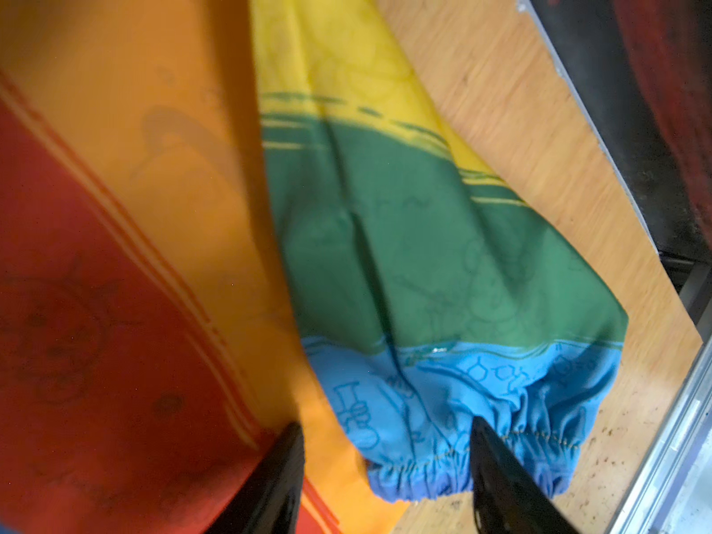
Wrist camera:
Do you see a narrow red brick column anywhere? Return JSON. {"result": false}
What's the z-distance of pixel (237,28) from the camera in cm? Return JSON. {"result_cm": 7.3}
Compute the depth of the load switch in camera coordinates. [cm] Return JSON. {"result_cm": null}
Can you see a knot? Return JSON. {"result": false}
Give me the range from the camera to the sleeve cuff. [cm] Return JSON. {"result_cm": 11.0}
